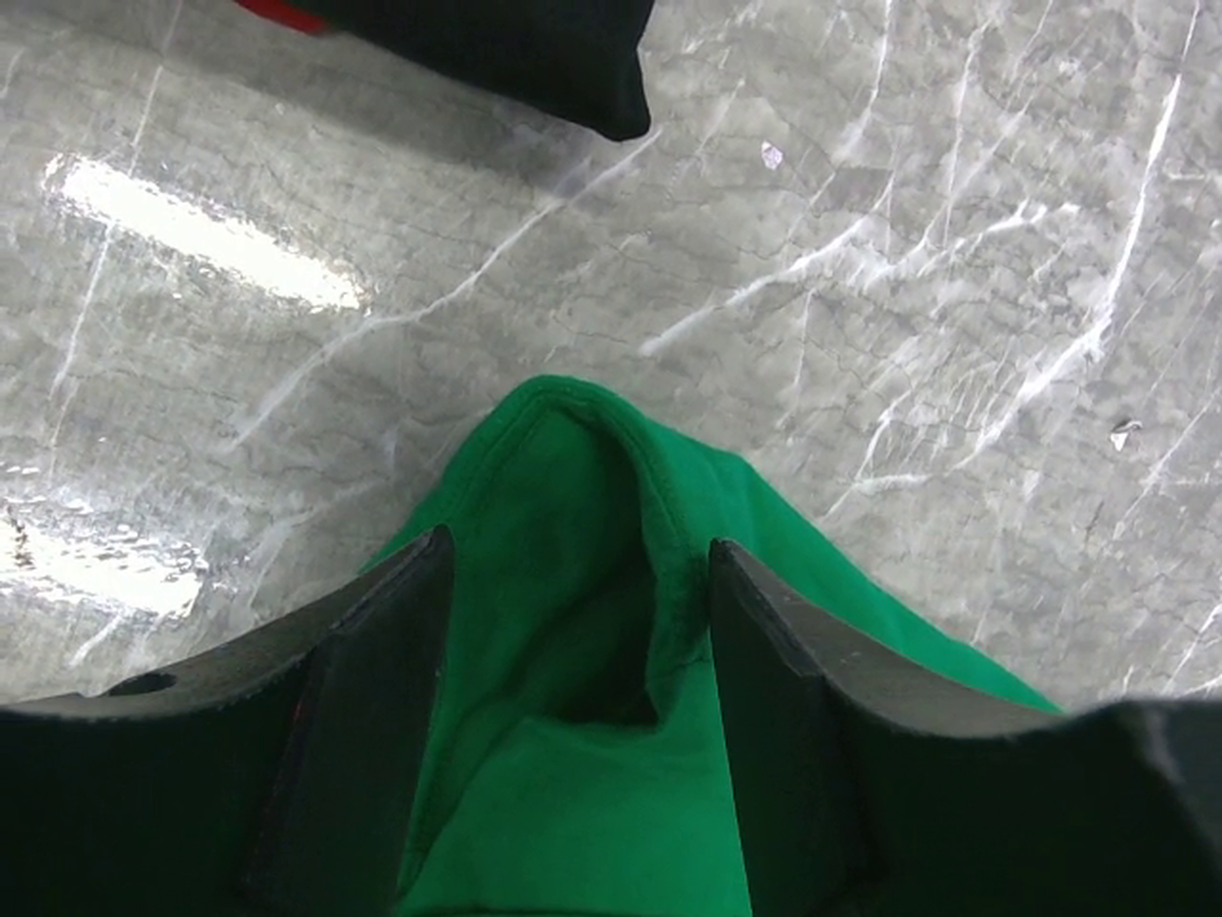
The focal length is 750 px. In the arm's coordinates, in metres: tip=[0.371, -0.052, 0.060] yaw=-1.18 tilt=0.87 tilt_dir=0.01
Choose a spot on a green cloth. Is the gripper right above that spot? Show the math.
Green cloth: at (575, 797)
Where the gripper would land: (516, 517)
Gap right in the picture ≈ 0.018 m
Gap up in the picture ≈ -0.081 m
Picture right, in the arm's axes = (cos(yaw), sin(yaw)) = (cos(-1.18), sin(-1.18)) = (0.381, -0.925)
Picture up, in the arm's axes = (-sin(yaw), cos(yaw)) = (0.925, 0.381)
Move = gap right × picture right + gap up × picture up = 0.018 × (0.381, -0.925) + (-0.081) × (0.925, 0.381) = (-0.068, -0.048) m
New position = tip + move = (0.371, -0.052) + (-0.068, -0.048) = (0.303, -0.100) m
Distance to move = √((-0.068)² + (-0.048)²) = 0.083 m
Lined up (within 0.02 m)? 0.083 ≥ 0.02, so no
